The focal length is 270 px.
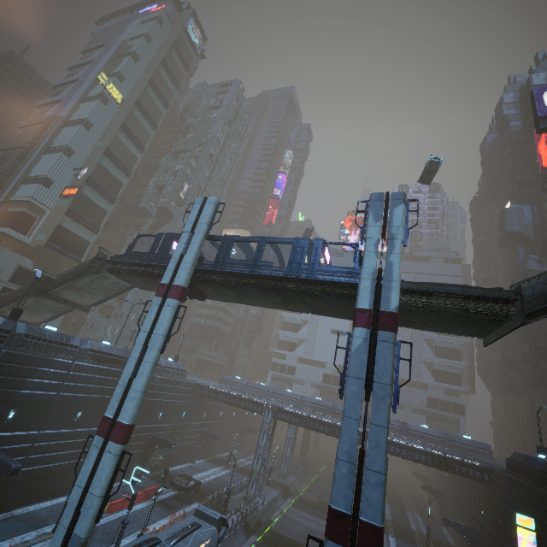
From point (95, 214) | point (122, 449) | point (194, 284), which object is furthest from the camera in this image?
point (95, 214)

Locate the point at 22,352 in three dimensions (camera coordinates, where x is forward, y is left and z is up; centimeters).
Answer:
(2245, 2059, -649)

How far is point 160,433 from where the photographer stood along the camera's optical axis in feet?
123

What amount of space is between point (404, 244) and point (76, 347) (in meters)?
30.3

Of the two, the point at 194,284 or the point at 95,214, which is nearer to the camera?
the point at 194,284

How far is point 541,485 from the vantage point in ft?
73.5

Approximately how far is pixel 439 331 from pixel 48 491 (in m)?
36.3

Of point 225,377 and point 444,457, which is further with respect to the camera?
point 225,377

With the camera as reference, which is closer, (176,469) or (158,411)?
(158,411)

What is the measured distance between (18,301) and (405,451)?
45761 millimetres

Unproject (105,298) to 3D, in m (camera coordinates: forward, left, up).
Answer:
(29.81, 18.31, -2.75)

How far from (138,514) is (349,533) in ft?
84.8

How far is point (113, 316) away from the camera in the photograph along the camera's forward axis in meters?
53.4

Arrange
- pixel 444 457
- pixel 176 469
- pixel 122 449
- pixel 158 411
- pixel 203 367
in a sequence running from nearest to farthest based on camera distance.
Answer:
pixel 122 449 < pixel 444 457 < pixel 158 411 < pixel 176 469 < pixel 203 367

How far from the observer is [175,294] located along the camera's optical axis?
19.3 meters

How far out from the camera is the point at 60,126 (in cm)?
4575

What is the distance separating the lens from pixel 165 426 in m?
38.3

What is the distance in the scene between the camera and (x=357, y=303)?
15141 mm

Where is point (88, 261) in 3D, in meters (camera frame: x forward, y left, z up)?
(26.83, 18.15, 1.13)

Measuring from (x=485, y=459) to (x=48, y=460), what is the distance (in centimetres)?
5198

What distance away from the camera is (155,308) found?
1941 cm

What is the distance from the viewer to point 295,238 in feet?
64.7

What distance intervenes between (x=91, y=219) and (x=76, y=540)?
41148 millimetres
